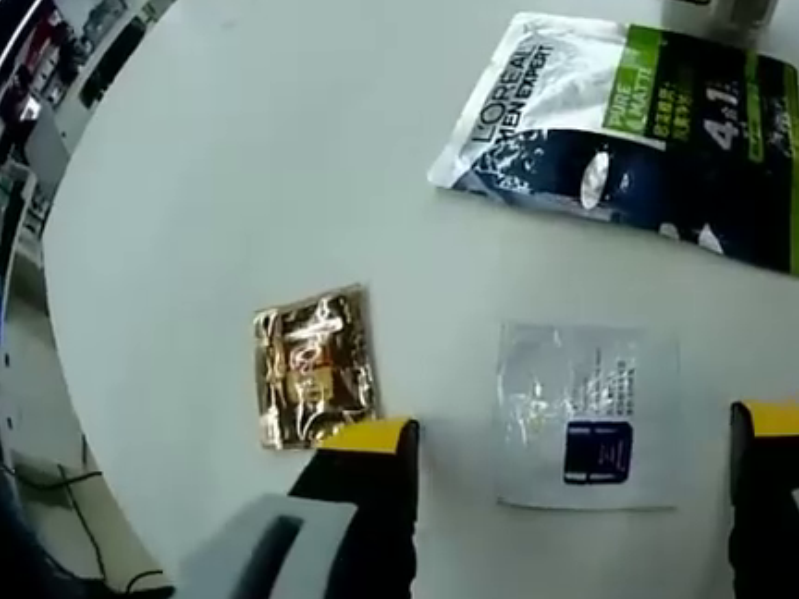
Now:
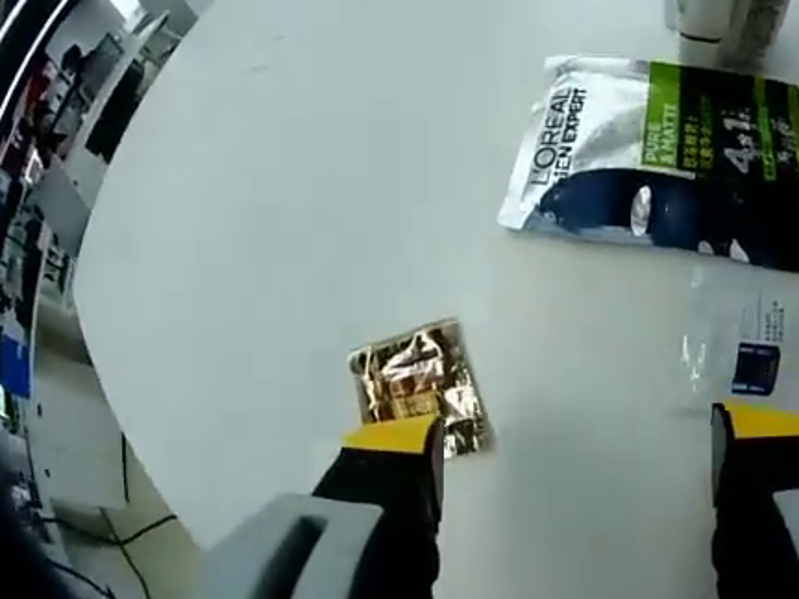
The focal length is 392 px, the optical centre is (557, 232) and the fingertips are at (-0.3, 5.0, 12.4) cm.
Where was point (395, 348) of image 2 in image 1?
[298, 314]
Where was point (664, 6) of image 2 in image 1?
out of view
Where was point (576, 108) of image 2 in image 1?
[537, 64]
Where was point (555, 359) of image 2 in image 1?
[471, 345]
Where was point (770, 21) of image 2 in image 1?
out of view
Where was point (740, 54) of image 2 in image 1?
[732, 25]
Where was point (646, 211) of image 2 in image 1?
[600, 181]
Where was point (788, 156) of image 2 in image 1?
[779, 137]
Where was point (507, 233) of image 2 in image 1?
[438, 193]
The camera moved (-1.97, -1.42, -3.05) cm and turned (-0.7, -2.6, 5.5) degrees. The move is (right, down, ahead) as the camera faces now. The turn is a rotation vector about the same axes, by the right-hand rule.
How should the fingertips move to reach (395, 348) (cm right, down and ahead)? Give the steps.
Same point in image 1: (298, 314)
Lens distortion: too large to triangulate
Depth ≈ 17.3 cm
Right of the camera ≈ -7.8 cm
Down from the camera ≈ 5.6 cm
Offset = (right, down, depth) - fingertips = (-7.8, 5.6, 17.3) - (-0.3, 5.0, 12.4) = (-7.5, 0.6, 4.9) cm
Between the fingers? no
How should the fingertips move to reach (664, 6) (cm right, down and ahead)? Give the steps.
Same point in image 1: out of view, so can't triangulate
Depth ≈ 23.1 cm
Right of the camera ≈ 7.5 cm
Down from the camera ≈ -15.6 cm
Offset = (right, down, depth) - fingertips = (7.5, -15.6, 23.1) - (-0.3, 5.0, 12.4) = (7.8, -20.6, 10.7) cm
Between the fingers? no
